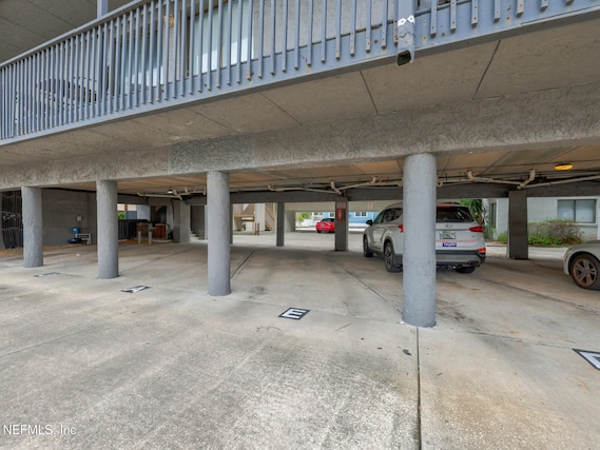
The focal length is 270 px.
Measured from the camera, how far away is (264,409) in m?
1.87

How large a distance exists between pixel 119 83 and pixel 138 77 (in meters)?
0.54

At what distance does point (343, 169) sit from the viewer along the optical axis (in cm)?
653

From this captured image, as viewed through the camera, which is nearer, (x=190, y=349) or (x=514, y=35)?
(x=514, y=35)

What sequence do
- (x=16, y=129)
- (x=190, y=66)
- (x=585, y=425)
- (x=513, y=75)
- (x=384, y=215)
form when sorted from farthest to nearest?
(x=384, y=215), (x=16, y=129), (x=190, y=66), (x=513, y=75), (x=585, y=425)

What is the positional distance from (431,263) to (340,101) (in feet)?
7.40

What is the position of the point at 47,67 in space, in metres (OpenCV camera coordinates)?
(-4.14, -2.58, 4.44)

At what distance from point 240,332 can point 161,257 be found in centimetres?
751

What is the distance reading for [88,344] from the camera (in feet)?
9.33

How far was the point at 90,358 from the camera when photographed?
254 cm

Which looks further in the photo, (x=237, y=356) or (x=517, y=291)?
(x=517, y=291)

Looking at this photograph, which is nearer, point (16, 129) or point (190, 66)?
point (190, 66)

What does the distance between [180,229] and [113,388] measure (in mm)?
14482

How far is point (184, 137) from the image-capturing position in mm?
4581

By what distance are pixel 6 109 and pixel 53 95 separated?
1.46 meters

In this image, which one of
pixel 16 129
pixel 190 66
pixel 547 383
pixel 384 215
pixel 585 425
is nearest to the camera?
pixel 585 425

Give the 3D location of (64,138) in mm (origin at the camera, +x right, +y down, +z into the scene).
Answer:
(-4112, -1513, 4732)

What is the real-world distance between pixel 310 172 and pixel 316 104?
3.68m

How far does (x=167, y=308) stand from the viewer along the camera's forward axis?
4.03m

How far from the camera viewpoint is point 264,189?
11.8m

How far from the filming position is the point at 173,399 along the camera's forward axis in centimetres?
196

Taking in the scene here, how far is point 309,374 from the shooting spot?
90.5 inches

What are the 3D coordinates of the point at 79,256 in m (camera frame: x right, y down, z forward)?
(-7.67, 1.10, 9.42)
